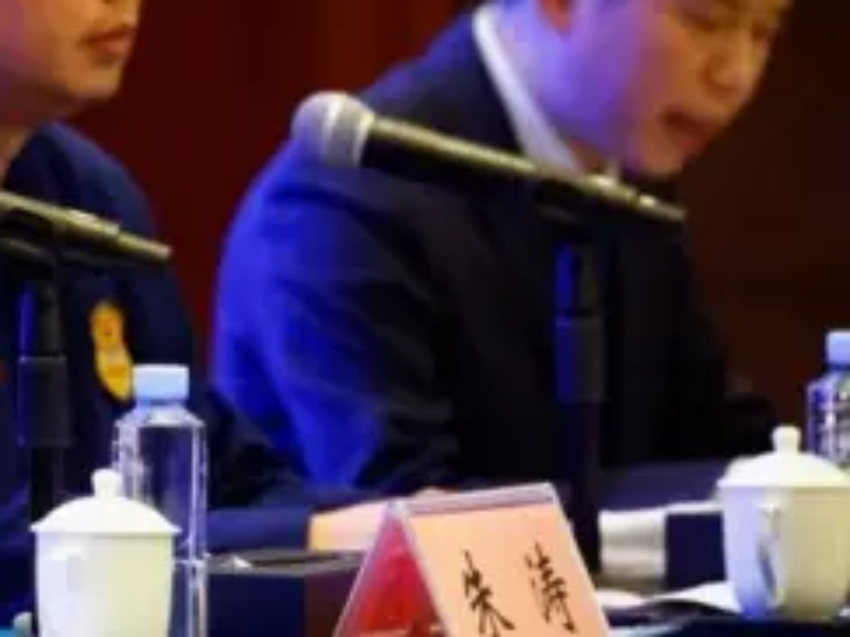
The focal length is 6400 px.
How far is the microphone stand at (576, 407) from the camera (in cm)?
576.3
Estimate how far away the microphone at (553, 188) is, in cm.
552.3
